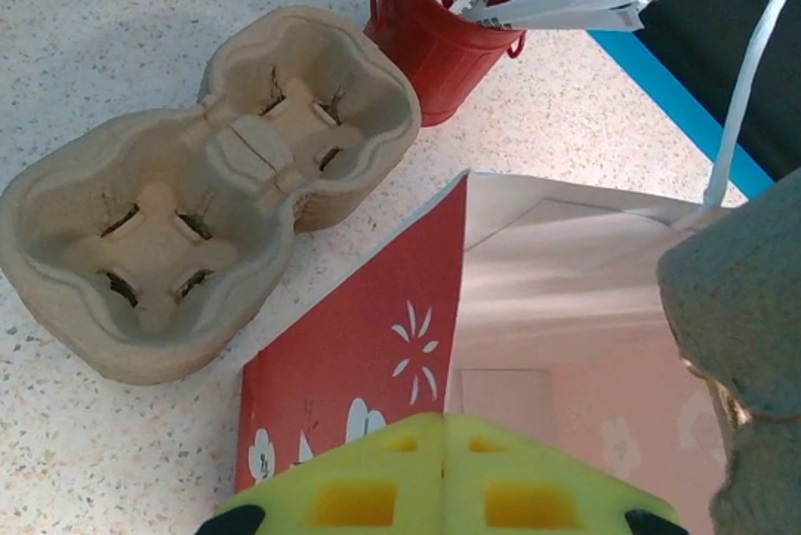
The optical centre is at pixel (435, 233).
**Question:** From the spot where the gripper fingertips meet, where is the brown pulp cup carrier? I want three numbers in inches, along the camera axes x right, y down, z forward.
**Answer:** (-5.6, -1.3, 7.2)

